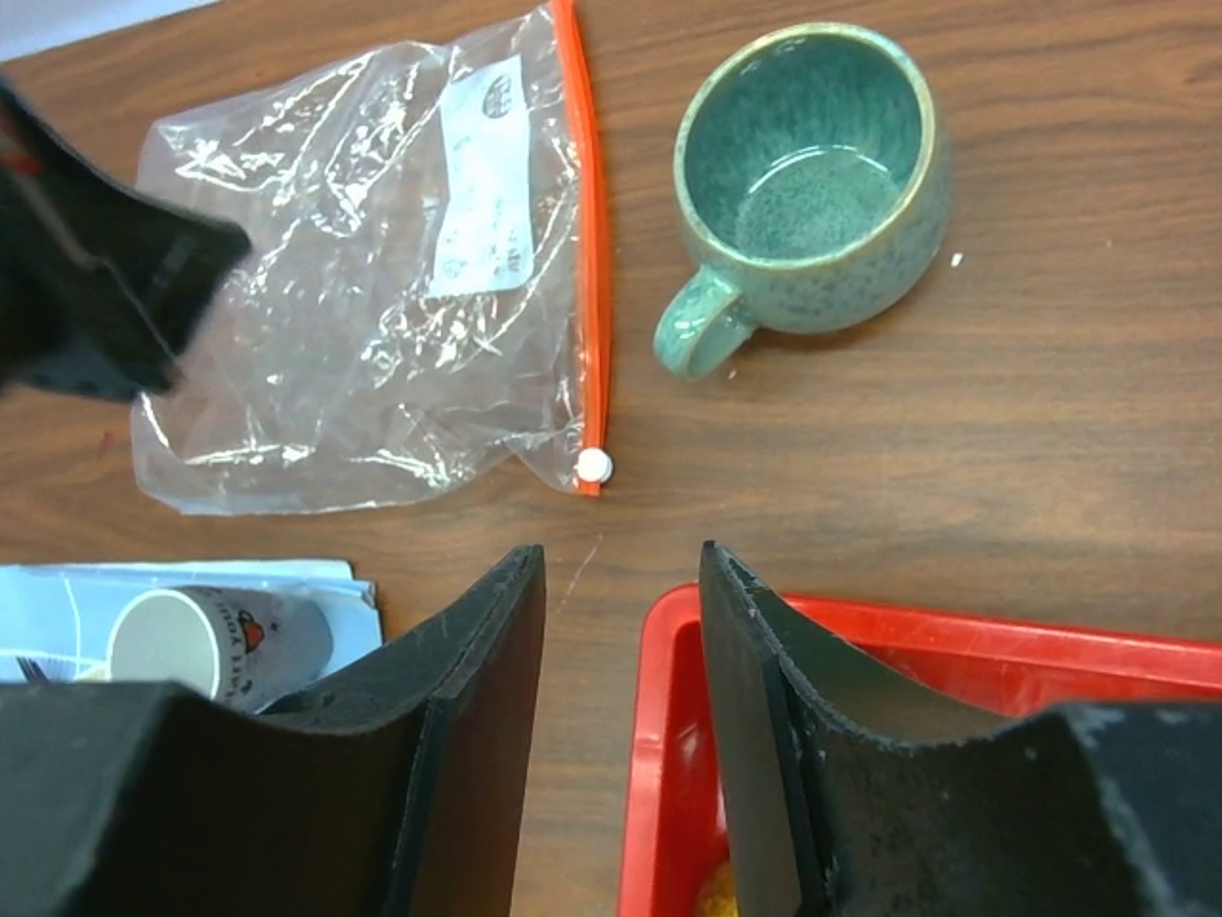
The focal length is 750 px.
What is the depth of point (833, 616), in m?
0.253
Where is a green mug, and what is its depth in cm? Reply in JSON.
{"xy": [812, 161], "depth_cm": 33.7}
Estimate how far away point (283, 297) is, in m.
0.444
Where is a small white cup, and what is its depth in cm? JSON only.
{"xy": [193, 633], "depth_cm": 33.8}
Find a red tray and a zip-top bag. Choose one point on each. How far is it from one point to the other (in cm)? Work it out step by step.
Red tray: pixel (917, 633), depth ≈ 24.4 cm
Zip-top bag: pixel (365, 287), depth ≈ 42.7 cm
Offset in the image plane ≈ 29.0 cm
Depth offset = 42.7 - 24.4 = 18.3 cm
Straight-line distance = √(offset in the image plane² + depth offset²) = √(29.0² + 18.3²) = 34.3 cm
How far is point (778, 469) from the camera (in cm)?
34.2
